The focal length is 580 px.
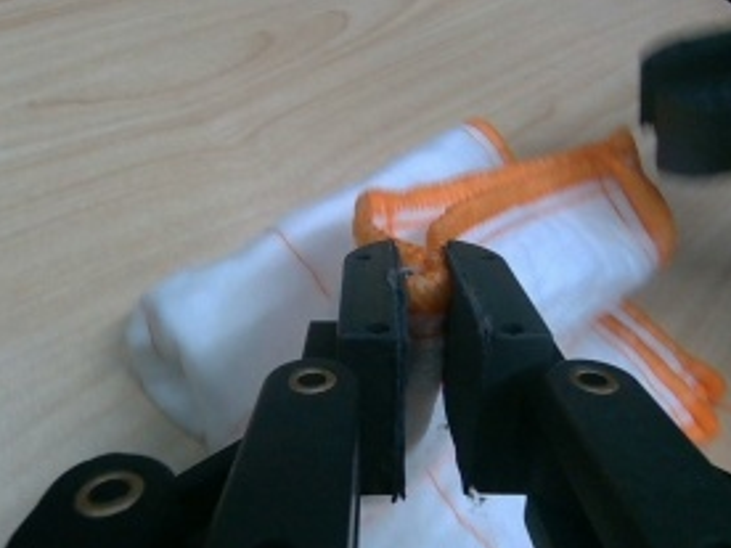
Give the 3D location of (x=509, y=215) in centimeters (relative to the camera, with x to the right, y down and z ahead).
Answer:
(3.6, -1.5, 14.4)

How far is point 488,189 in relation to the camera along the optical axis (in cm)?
14.6

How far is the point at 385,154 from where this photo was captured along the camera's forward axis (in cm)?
22.0

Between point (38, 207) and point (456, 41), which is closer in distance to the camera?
point (38, 207)

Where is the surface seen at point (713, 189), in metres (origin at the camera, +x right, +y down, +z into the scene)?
(0.160, -0.039, 0.263)

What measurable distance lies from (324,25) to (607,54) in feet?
0.510

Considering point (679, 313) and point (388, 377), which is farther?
point (679, 313)

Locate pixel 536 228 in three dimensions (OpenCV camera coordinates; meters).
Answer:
(0.043, -0.011, 0.145)

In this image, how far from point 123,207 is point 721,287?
22.5cm

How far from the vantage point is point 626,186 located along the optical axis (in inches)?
6.58

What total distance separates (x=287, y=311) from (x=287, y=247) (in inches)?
0.71

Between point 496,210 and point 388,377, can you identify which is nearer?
point 388,377

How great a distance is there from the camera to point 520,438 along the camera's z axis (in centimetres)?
7.8

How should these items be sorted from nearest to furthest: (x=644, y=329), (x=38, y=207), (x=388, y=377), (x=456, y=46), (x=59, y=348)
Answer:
1. (x=388, y=377)
2. (x=59, y=348)
3. (x=38, y=207)
4. (x=644, y=329)
5. (x=456, y=46)

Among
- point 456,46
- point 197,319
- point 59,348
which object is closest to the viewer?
point 197,319

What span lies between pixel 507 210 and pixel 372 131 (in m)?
0.096

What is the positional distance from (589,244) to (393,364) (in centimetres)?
9.6

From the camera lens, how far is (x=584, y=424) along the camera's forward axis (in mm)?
62

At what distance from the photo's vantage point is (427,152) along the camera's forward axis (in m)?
0.192

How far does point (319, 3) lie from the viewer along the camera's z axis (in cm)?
26.4

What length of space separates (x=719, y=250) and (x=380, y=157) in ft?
0.488

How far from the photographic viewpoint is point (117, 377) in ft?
0.494

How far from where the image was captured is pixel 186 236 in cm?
17.9
